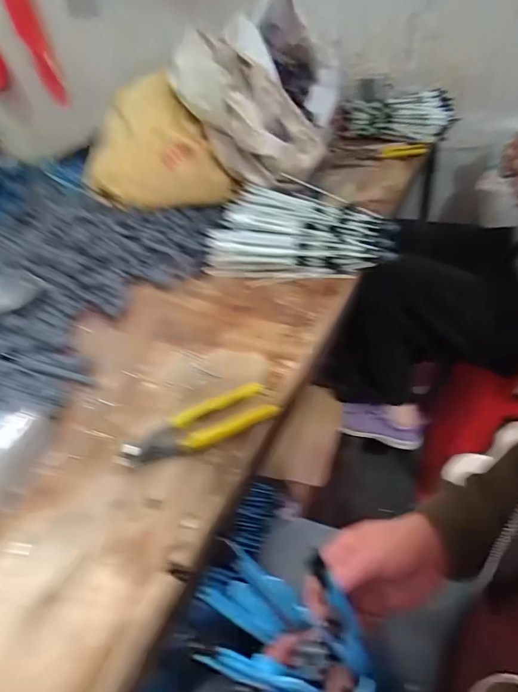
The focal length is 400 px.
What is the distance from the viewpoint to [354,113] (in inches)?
49.02

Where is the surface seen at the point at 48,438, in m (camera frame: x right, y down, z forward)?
(-0.235, 0.103, 0.450)

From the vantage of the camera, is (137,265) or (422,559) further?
(137,265)

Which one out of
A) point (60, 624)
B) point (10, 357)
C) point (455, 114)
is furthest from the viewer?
point (455, 114)

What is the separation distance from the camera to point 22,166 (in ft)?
3.729

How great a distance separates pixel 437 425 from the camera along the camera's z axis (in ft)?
3.962

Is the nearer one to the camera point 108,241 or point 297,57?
point 108,241

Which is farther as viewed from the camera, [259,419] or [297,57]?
[297,57]

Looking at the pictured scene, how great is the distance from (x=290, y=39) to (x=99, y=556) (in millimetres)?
1292

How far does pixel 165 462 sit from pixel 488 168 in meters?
1.236

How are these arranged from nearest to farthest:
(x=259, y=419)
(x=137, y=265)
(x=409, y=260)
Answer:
(x=259, y=419) < (x=137, y=265) < (x=409, y=260)

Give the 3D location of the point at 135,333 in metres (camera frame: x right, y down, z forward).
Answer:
(-0.186, -0.019, 0.611)

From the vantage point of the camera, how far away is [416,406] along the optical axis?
3.494ft

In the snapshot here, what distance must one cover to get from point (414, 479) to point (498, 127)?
111.2cm

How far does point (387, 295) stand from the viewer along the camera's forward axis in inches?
36.26

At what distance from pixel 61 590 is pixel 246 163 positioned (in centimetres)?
77.6

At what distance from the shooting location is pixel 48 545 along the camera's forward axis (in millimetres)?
365

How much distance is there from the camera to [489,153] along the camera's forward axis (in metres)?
1.330

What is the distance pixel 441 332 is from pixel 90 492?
872mm

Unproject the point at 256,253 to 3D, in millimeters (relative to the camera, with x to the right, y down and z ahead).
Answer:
(-4, -158, 689)

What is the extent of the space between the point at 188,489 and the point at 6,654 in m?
0.176

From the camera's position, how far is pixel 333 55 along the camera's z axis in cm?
115.8

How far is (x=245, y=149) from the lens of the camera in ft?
2.644
